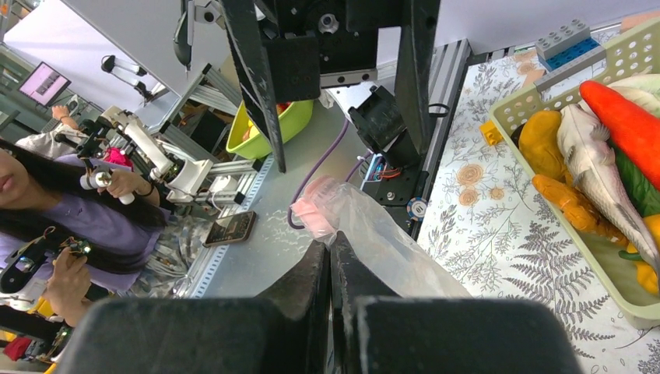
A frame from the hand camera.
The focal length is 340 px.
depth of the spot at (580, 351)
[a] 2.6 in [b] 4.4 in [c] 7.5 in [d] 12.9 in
d
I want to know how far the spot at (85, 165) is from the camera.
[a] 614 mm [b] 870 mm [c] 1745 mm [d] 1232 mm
b
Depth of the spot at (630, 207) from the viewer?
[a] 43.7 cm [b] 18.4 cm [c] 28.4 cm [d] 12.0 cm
c
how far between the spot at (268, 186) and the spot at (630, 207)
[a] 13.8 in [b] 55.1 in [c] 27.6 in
c
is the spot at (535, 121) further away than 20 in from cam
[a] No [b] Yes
a
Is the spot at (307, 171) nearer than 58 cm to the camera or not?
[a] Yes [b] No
b
